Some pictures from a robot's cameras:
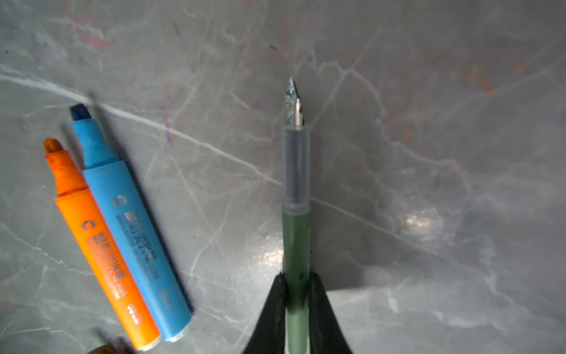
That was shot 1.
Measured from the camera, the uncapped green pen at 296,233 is 0.080 m away.
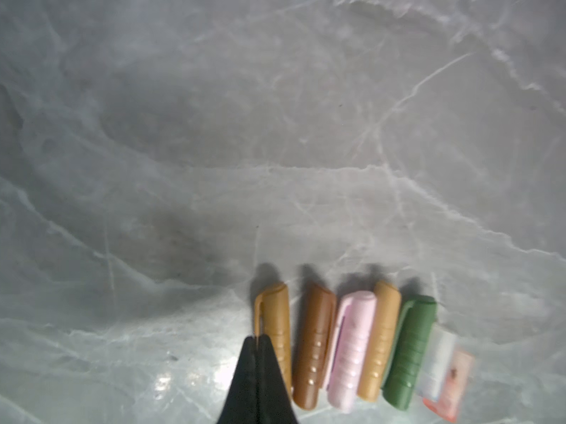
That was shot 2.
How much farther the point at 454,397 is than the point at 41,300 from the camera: 0.046 m.
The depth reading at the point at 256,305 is 0.119 m.
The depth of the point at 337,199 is 0.129 m.
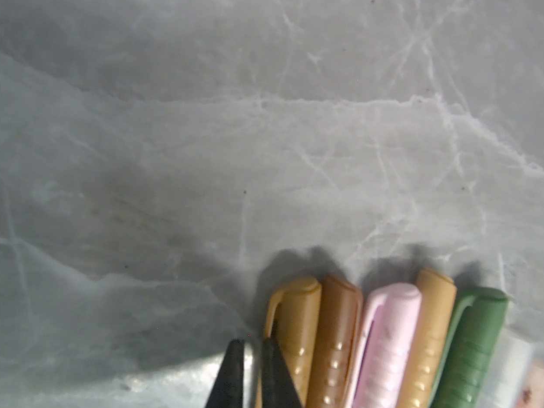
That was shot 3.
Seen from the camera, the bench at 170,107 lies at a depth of 0.087 m.
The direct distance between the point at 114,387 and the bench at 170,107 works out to 0.089 m.
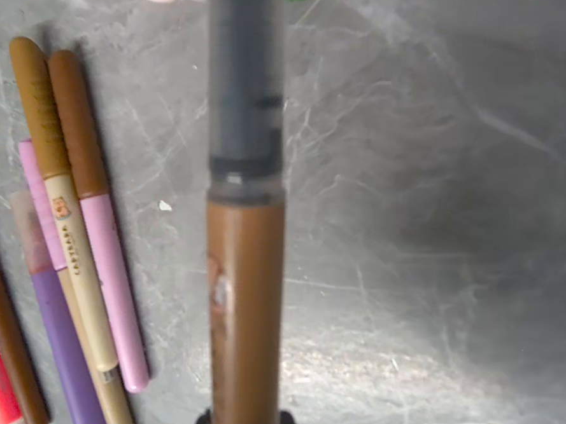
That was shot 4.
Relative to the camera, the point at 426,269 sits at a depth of 0.140 m.
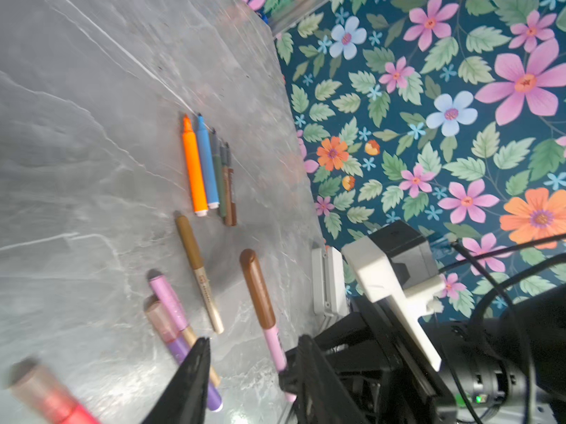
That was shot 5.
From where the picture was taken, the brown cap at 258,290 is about 0.163 m away.
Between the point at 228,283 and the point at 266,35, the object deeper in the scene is the point at 266,35.
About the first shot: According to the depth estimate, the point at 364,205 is 0.081 m from the camera.
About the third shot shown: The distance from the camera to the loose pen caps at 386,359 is 0.106 m.
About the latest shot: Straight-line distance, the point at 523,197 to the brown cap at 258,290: 0.664 m.
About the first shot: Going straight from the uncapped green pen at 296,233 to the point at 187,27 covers 0.086 m.
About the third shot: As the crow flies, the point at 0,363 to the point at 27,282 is 0.026 m.
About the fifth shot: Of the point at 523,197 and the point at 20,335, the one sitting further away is the point at 523,197.
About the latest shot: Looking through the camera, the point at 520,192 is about 0.566 m away.
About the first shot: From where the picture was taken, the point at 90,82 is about 0.091 m away.
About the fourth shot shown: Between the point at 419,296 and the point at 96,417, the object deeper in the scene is the point at 96,417.
